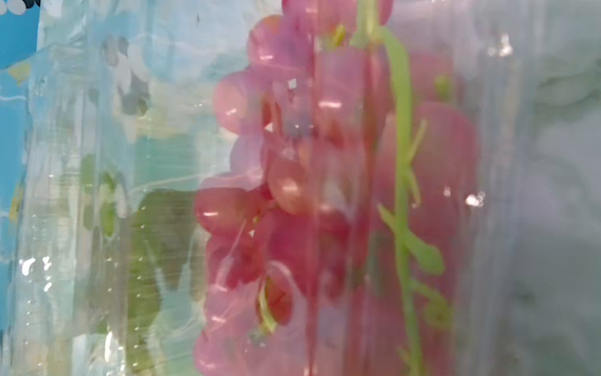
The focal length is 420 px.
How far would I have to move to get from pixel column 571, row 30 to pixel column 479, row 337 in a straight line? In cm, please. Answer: 8.0 cm
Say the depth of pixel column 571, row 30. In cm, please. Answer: 10.4 cm
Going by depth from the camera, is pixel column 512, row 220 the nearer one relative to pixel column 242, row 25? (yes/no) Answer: Yes
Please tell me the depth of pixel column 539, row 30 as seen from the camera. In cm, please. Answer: 10.9 cm
